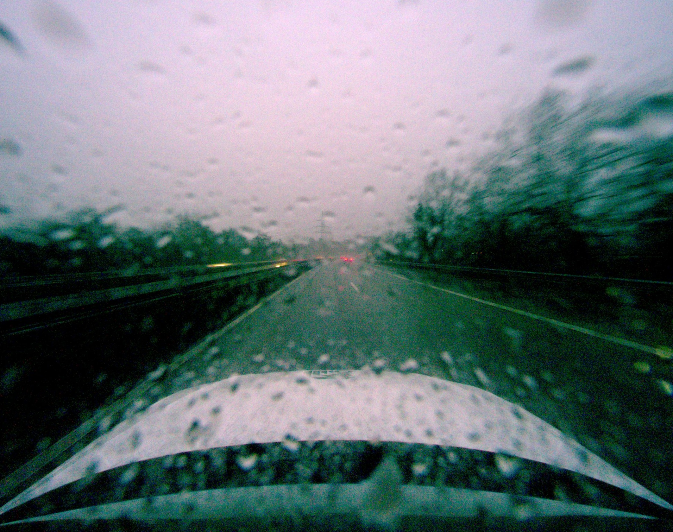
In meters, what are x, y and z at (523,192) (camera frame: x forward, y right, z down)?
(20.66, 12.25, -4.83)

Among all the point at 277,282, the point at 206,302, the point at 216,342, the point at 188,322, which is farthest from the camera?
the point at 277,282

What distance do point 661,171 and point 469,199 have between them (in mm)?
10362

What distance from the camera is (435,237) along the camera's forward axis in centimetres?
4067

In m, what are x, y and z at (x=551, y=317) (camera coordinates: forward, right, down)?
(7.67, 5.14, 1.21)

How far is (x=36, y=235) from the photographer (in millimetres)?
25254

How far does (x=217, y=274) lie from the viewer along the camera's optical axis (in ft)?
34.0

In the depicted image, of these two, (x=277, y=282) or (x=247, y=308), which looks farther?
(x=277, y=282)

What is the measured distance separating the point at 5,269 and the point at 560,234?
34992 mm

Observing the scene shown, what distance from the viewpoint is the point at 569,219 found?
19.7m

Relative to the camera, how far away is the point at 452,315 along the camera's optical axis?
314 inches

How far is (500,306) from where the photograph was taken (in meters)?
9.15

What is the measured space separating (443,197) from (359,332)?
3514 cm

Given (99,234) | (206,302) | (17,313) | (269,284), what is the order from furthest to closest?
1. (99,234)
2. (269,284)
3. (206,302)
4. (17,313)

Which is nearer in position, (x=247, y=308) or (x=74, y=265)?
(x=247, y=308)

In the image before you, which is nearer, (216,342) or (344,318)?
(216,342)

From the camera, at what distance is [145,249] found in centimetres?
3489

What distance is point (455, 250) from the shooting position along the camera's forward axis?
3640 centimetres

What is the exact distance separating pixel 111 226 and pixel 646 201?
36807mm

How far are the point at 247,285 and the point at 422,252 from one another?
3069cm

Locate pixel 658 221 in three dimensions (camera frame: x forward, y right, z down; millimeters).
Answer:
(13596, 13616, -1901)

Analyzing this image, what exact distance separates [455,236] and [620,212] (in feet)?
71.8

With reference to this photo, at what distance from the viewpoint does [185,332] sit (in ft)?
20.1
